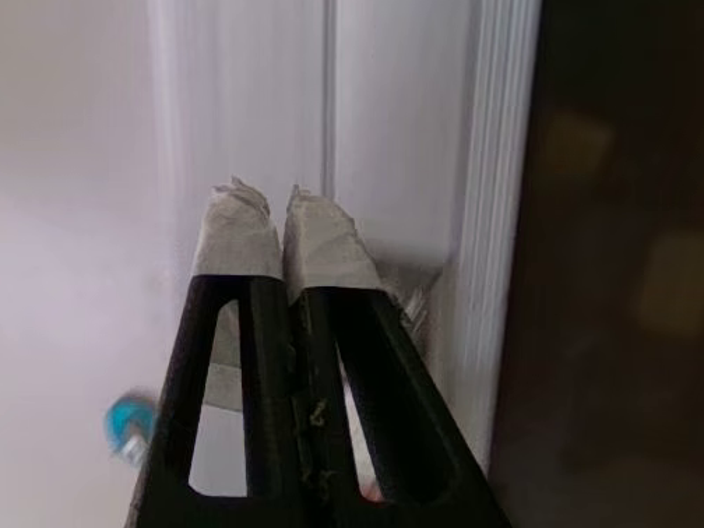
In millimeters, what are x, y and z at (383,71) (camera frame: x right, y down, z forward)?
(10, -72, 346)

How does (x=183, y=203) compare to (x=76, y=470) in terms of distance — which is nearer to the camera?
(x=183, y=203)

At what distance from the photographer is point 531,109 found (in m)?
0.361

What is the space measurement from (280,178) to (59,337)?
0.711 ft

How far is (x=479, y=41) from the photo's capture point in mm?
326

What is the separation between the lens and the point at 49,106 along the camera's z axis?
0.463 meters

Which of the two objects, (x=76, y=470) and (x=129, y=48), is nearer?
(x=129, y=48)

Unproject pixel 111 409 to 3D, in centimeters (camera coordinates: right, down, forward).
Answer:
(-14.9, 8.9, 54.3)

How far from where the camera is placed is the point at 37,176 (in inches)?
19.24

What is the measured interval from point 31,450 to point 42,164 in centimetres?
22.4

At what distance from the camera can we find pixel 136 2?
0.414 metres

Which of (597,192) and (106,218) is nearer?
(597,192)

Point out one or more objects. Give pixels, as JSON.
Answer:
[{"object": "latch", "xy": [415, 316]}]

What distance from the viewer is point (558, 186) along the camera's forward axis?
37.6cm

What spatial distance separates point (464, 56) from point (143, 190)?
0.670 feet

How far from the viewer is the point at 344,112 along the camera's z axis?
0.362m

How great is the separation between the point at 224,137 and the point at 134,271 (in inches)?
4.41

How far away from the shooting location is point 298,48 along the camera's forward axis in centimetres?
36.9
